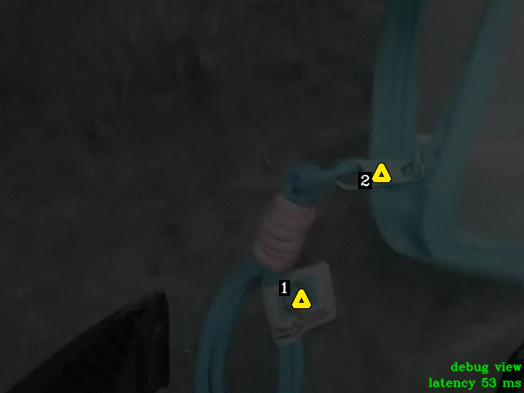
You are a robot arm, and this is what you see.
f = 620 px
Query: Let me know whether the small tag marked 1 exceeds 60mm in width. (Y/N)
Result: N.
